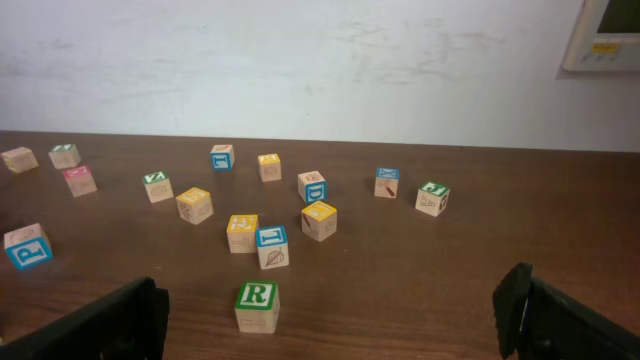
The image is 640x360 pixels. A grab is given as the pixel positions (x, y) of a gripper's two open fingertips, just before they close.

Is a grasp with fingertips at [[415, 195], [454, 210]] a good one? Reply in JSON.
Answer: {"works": true}

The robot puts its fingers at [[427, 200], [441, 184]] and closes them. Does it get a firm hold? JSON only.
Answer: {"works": false, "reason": "finger_hits_object"}

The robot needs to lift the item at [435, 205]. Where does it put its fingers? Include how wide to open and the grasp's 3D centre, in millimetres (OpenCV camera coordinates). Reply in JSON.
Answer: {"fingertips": [[407, 193], [460, 215]], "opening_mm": 75, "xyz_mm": [152, 33, 426]}

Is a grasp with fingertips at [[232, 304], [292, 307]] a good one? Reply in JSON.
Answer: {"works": true}

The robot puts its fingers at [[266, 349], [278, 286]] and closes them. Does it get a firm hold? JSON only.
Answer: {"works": true}

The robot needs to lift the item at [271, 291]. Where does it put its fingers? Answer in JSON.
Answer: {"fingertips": [[230, 311], [290, 316]]}

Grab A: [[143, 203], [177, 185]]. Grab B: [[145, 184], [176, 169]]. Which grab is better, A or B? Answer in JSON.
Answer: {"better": "A", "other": "misses"}

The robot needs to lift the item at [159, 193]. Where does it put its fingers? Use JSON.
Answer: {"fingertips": [[134, 197], [181, 185]]}

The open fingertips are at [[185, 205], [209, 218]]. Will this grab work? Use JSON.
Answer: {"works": true}

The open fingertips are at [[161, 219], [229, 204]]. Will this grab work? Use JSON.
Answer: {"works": true}

